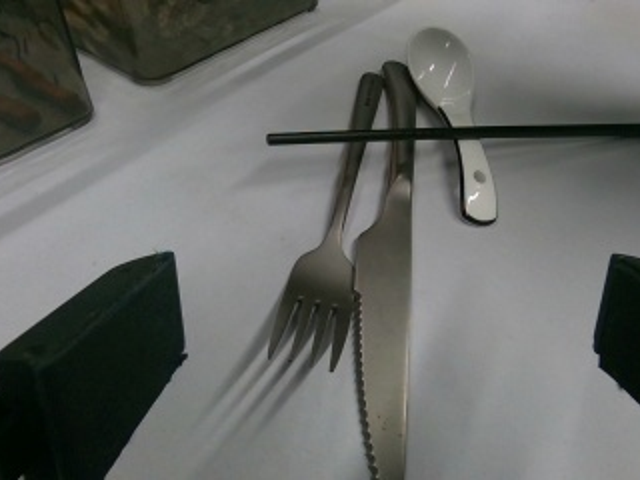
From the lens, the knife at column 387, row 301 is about 151 mm away.
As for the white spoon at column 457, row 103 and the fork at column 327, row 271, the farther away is the white spoon.
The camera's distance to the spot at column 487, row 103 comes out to 248 mm.
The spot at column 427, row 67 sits 234 mm from the camera.
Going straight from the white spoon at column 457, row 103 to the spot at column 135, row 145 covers 157 mm.
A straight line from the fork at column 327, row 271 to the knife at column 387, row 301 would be 24 mm long.
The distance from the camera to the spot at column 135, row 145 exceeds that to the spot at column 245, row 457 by 72 mm.
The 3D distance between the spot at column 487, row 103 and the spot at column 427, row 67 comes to 44 mm.
